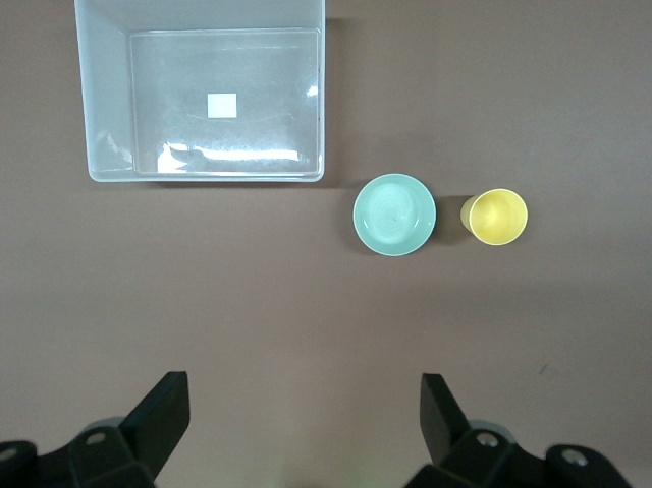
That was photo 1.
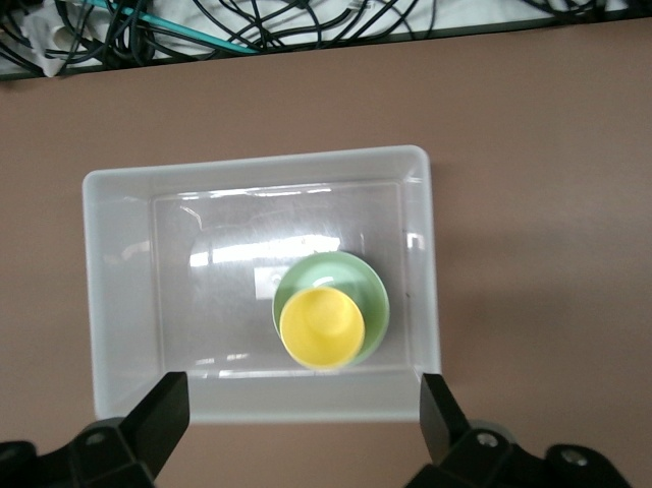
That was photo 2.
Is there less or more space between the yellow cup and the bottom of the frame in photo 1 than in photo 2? More
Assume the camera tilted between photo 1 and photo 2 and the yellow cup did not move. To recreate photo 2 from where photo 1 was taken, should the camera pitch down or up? Up
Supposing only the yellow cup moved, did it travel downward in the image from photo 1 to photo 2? Yes
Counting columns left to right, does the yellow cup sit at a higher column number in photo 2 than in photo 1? No
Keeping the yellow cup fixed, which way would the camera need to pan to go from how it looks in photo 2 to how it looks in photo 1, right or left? Left
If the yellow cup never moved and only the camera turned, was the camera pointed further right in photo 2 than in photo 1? Yes
